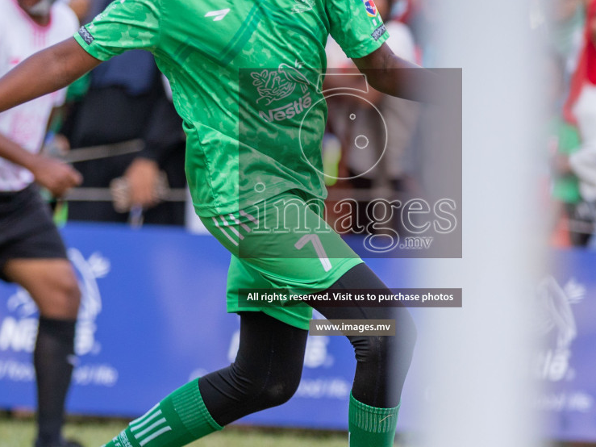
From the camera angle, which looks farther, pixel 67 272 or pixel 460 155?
pixel 67 272

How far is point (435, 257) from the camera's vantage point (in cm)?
341

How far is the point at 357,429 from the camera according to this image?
23.9 feet

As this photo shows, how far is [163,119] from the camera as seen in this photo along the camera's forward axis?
1460cm

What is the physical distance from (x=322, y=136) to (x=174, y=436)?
0.93 meters

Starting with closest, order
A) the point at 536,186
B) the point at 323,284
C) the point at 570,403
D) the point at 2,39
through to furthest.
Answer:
the point at 536,186 < the point at 323,284 < the point at 2,39 < the point at 570,403

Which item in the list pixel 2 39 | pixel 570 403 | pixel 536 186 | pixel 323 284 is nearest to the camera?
pixel 536 186

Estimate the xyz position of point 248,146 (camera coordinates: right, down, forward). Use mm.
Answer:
(-129, -203, 7225)

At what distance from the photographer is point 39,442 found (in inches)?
444

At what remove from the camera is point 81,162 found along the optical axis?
1511 cm

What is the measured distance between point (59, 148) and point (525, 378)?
12.5m

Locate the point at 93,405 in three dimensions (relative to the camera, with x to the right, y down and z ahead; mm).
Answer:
(-1052, 934, 14124)

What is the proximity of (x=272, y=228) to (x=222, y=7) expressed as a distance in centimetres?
59

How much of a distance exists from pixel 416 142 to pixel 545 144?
11.0 meters

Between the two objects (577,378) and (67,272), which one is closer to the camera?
(67,272)

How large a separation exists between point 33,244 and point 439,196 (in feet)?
26.2

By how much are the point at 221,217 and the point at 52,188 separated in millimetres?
2789

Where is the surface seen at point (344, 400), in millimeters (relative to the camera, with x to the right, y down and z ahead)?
(236, 894, 13865)

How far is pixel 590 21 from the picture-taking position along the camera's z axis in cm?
1355

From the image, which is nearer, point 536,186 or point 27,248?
point 536,186

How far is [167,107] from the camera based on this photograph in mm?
14589

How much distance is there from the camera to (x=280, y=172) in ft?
23.9

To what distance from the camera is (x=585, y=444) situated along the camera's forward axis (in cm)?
1331
